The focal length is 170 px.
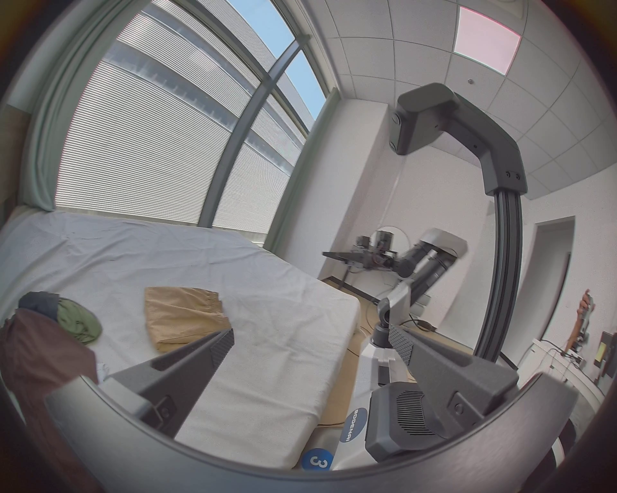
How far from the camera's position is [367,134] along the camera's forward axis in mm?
2014

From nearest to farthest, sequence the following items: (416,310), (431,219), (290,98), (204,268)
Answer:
(204,268)
(290,98)
(416,310)
(431,219)

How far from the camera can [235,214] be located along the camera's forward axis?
1.74 m

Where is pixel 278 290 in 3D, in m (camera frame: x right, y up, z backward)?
(-0.164, -0.239, -0.884)

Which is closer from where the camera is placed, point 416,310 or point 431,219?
point 416,310

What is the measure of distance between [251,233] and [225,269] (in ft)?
4.17

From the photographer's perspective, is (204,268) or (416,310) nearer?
(204,268)

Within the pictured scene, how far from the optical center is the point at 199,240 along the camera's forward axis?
1.04 meters

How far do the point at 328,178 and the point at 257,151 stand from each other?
3.323 feet

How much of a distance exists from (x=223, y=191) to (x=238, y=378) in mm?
1605

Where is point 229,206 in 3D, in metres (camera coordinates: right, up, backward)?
(-0.830, 0.424, -1.633)

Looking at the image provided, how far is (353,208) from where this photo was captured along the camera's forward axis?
94.66 inches

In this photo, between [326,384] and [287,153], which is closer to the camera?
[326,384]

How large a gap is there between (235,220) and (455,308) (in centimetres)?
358.1

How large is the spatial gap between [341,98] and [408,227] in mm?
2410

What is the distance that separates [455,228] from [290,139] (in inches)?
113.79

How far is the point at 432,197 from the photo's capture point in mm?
2321

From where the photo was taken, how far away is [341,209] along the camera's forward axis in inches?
84.99

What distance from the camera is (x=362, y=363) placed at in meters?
0.41

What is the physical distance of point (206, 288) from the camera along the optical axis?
0.61 m

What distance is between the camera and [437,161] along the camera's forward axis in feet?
7.39

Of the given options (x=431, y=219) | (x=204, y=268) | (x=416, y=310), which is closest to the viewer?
(x=204, y=268)

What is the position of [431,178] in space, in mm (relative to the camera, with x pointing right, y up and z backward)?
(2095, 1172, -2312)
